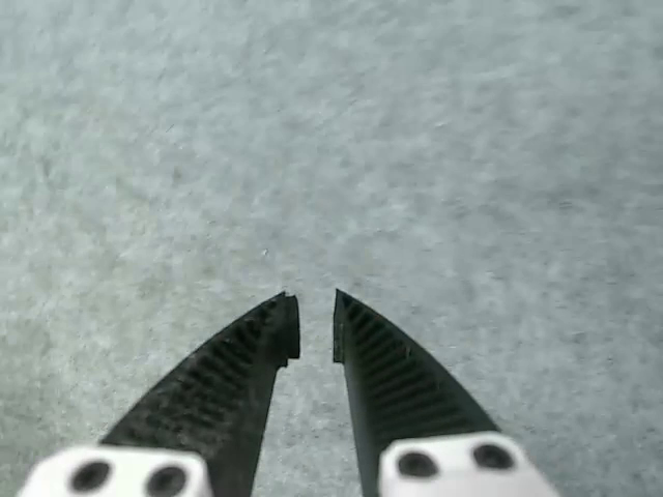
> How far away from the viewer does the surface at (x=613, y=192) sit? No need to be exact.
Approximately 10 in
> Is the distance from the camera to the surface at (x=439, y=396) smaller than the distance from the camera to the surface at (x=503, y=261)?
Yes
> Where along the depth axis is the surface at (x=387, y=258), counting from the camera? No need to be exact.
Approximately 10 in
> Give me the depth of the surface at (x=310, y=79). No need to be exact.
Approximately 11 in
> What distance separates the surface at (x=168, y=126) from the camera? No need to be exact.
Approximately 11 in
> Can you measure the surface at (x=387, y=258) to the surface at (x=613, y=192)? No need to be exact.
Approximately 5 in
